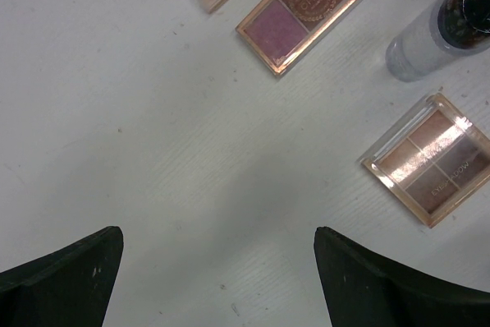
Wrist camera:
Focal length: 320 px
Left/right direction to push the bottle to the multicoloured palette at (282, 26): left.
Compared with the multicoloured palette, the bottle is, in distance from the camera, closer.
